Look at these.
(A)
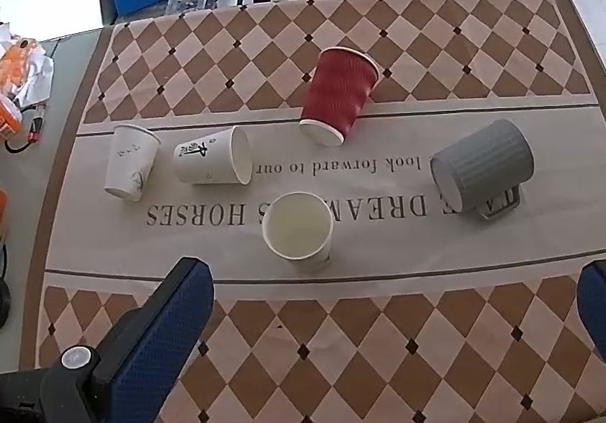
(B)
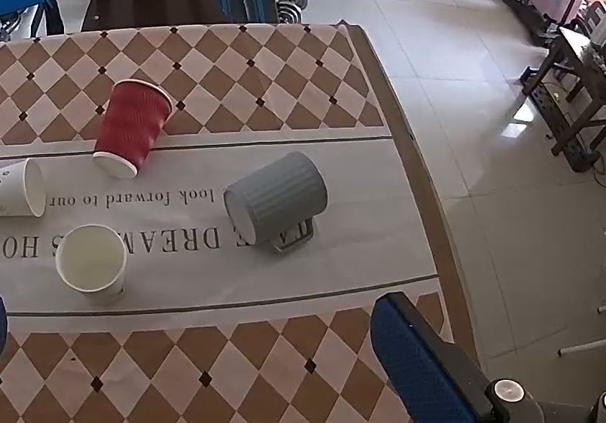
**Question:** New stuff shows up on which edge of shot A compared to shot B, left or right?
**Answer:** left

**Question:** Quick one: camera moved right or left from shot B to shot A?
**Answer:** left

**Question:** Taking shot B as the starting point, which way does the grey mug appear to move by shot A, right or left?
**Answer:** right

